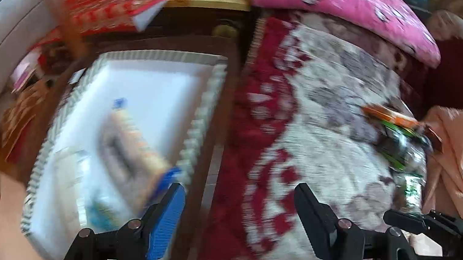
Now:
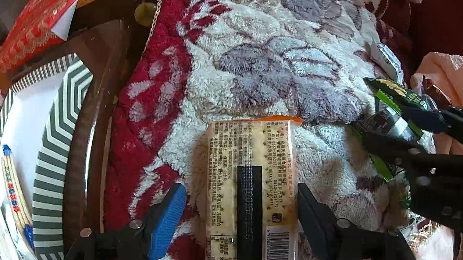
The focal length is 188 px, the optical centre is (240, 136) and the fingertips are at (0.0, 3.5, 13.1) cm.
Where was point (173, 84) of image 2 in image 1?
[288, 102]
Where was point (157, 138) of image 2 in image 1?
[276, 132]
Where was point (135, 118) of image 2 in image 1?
[258, 116]
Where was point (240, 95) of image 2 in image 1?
[329, 118]
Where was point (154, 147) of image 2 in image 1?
[273, 136]
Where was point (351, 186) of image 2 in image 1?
[375, 178]
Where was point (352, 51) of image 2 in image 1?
[380, 103]
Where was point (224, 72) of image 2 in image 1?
[314, 102]
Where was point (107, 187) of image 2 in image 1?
[224, 158]
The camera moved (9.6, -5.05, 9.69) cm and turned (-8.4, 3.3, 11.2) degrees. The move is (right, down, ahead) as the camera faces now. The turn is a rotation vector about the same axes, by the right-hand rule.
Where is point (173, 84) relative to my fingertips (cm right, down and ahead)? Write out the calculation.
Match in image 1: (288, 102)
Lens distortion: too large to triangulate
Depth ≈ 15.3 cm
Right of the camera ≈ -5.8 cm
Down from the camera ≈ -4.5 cm
From the fingertips = (right, down, depth) - fingertips = (-5.8, -4.5, 15.3) - (0.0, 3.5, 13.1) = (-5.8, -8.0, 2.2) cm
Is that point where the fingertips would close? no
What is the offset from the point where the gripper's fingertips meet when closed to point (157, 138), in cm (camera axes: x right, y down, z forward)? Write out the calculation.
Match in image 1: (276, 132)
Lens distortion: too large to triangulate
Depth ≈ 14.2 cm
Right of the camera ≈ -6.7 cm
Down from the camera ≈ 0.2 cm
From the fingertips = (right, down, depth) - fingertips = (-6.7, 0.2, 14.2) - (0.0, 3.5, 13.1) = (-6.7, -3.3, 1.1) cm
Is that point where the fingertips would close? no
